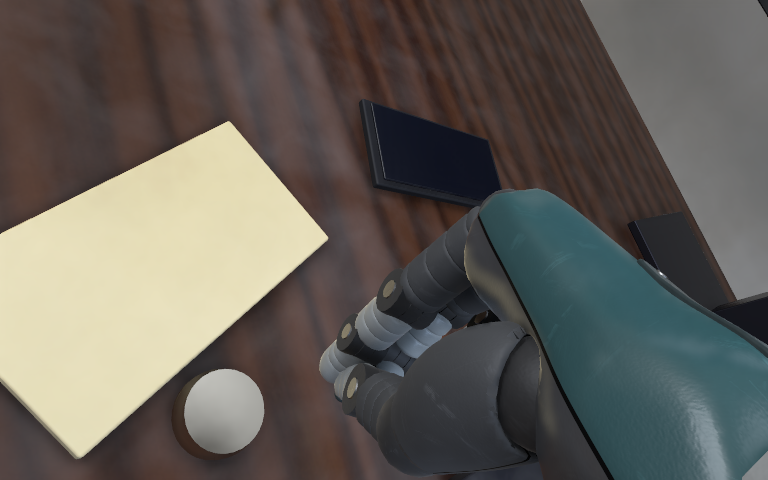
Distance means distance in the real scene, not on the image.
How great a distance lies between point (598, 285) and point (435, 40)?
1.830 feet

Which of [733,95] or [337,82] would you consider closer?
[337,82]

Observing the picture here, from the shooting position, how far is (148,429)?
266 mm

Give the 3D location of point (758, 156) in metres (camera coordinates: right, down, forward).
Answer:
(0.978, -0.218, 1.339)

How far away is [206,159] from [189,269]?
8.0cm

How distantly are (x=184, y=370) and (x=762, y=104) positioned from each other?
1.56 m

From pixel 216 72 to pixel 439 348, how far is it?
343 millimetres

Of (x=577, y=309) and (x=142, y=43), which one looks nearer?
(x=577, y=309)

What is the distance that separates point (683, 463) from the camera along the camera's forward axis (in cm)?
6.5

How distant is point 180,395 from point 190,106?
0.20 m

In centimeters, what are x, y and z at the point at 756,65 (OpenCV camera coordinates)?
(96.0, -45.0, 132.2)

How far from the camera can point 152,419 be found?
0.883 ft

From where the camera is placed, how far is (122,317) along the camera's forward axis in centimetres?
27.1

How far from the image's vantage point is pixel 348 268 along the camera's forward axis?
1.269 ft

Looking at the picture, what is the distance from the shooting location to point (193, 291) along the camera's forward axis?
0.30m

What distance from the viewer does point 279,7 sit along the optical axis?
0.46m

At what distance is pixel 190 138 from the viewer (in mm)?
350

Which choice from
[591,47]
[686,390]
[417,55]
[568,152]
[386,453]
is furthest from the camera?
[591,47]

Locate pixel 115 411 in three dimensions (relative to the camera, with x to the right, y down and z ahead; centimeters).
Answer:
(-13.2, 8.4, 25.2)

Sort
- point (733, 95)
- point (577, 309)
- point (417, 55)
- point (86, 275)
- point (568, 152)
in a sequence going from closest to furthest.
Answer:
point (577, 309), point (86, 275), point (417, 55), point (568, 152), point (733, 95)

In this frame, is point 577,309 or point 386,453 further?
point 386,453

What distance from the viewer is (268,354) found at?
0.32 metres

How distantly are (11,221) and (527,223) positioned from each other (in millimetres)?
271
